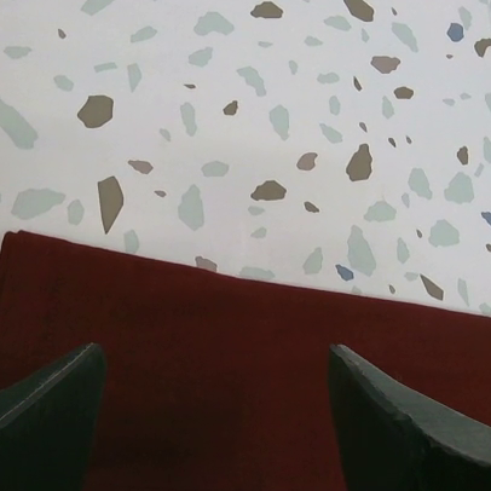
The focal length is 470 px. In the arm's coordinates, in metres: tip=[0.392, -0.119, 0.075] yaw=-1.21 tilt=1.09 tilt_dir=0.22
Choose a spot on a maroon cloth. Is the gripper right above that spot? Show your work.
Maroon cloth: at (214, 466)
Spot straight below the gripper: (181, 364)
Gap right in the image ~ 0.016 m
Gap up in the image ~ -0.042 m
Image right, in the arm's axes = (cos(yaw), sin(yaw)) = (cos(-1.21), sin(-1.21)) = (0.353, -0.936)
Image up, in the arm's axes = (-sin(yaw), cos(yaw)) = (0.936, 0.353)
Move = gap right * image right + gap up * image up = 0.016 * (0.353, -0.936) + (-0.042) * (0.936, 0.353) = (-0.034, -0.030) m
New position = tip + move = (0.392, -0.119) + (-0.034, -0.030) = (0.358, -0.149) m
Distance to move = sqrt((-0.034)**2 + (-0.030)**2) = 0.045 m
Lined up (within 0.02 m)? 0.045 >= 0.02, so no
